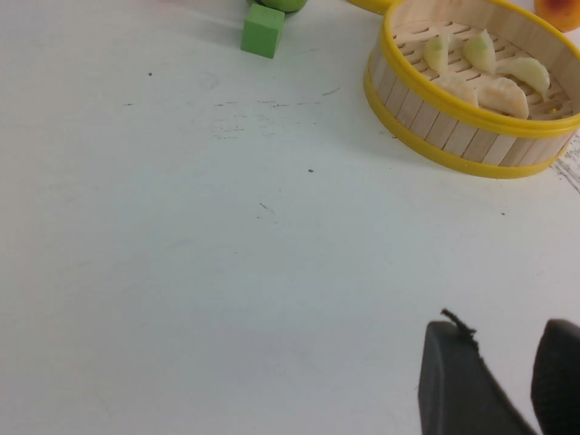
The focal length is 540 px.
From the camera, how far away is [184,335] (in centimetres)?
35.9

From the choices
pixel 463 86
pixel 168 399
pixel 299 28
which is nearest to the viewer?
pixel 168 399

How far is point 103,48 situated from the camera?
20.90 inches

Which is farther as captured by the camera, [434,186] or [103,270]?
[434,186]

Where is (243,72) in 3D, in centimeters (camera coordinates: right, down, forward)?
(-4.7, -14.6, 55.1)

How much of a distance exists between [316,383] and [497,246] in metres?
0.213

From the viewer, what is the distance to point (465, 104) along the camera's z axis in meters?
0.477

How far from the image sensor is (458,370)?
0.310ft

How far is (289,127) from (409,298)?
0.649 ft

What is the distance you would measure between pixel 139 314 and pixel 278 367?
9.9 cm

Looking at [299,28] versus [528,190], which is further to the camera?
[299,28]

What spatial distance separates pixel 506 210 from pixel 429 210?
3.05 inches

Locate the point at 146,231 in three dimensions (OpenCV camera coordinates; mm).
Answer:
(-107, 11, 405)

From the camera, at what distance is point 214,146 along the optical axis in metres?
0.476

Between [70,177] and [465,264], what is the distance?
322 mm

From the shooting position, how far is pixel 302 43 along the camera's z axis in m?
0.603

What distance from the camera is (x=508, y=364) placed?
1.297 ft

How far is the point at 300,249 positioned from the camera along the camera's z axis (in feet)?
1.388

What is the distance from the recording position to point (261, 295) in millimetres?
390

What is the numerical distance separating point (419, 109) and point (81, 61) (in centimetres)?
31.6

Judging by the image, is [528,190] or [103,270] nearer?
[103,270]

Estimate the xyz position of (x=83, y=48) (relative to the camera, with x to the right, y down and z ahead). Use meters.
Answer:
(-0.196, -0.161, 0.524)

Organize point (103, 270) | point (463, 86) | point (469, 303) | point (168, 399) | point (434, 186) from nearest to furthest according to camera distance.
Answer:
point (168, 399), point (103, 270), point (469, 303), point (434, 186), point (463, 86)
